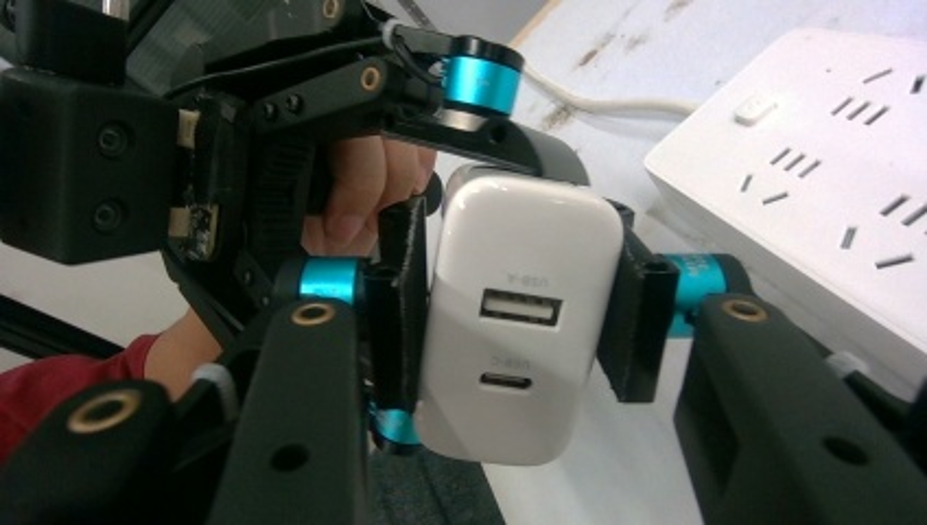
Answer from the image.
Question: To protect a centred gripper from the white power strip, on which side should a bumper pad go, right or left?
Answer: right

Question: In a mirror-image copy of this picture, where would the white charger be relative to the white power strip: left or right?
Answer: right

